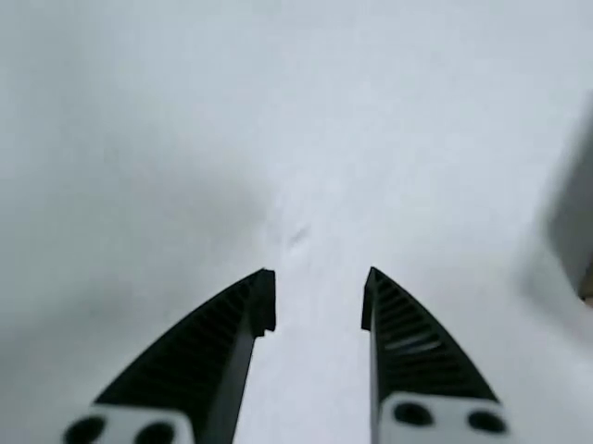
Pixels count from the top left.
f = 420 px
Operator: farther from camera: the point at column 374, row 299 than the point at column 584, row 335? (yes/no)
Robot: no
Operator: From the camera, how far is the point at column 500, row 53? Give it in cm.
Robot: ~25.5 cm
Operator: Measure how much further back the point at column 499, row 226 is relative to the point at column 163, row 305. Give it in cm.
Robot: ~4.8 cm
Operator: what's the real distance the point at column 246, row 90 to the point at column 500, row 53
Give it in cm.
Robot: ~16.0 cm
